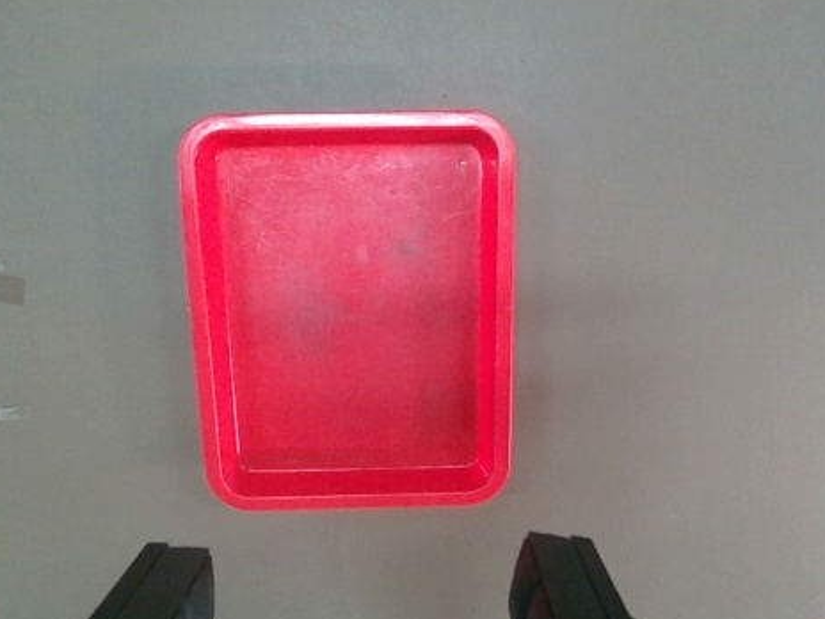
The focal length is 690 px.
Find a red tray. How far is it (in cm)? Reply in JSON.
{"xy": [356, 306], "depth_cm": 59.4}
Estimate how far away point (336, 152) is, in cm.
56.4
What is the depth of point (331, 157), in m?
0.56
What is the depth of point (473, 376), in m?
0.61
